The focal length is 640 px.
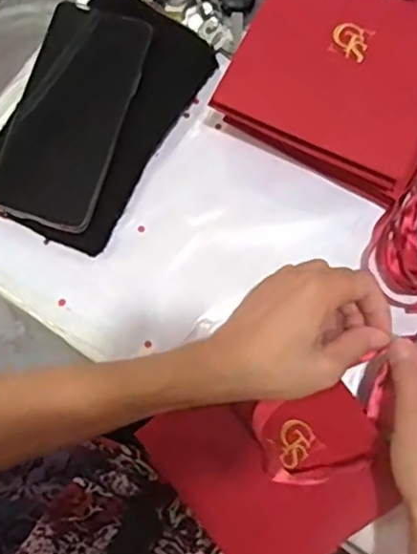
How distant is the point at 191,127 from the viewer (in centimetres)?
49.3

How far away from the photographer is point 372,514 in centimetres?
41.4

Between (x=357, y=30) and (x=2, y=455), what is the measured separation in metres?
0.37

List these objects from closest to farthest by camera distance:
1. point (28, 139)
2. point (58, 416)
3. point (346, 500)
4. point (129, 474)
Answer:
point (58, 416) < point (346, 500) < point (28, 139) < point (129, 474)

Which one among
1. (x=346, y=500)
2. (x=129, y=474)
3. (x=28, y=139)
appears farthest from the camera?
(x=129, y=474)

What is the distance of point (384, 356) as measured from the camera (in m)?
0.41

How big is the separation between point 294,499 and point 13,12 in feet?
1.44

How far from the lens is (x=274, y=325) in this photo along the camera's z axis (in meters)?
0.37

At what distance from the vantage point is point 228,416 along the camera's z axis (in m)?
0.42

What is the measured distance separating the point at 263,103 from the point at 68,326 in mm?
212

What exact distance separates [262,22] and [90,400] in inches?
11.27

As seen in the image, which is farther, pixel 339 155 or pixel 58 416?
pixel 339 155

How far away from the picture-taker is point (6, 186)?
46.7 cm

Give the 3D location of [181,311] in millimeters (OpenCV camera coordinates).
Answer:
(-20, 26, 482)

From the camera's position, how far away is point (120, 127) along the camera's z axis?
1.548 ft

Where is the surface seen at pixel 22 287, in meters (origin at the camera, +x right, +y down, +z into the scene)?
(-0.137, 0.007, 0.475)

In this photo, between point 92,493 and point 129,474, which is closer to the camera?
point 92,493

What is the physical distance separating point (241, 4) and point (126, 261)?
0.22m

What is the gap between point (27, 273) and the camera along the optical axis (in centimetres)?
47.8

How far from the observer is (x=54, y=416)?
0.35 metres

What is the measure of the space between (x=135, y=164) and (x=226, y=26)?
13.1cm

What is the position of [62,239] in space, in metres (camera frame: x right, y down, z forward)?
(-0.105, -0.027, 0.461)

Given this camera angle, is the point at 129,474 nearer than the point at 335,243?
No
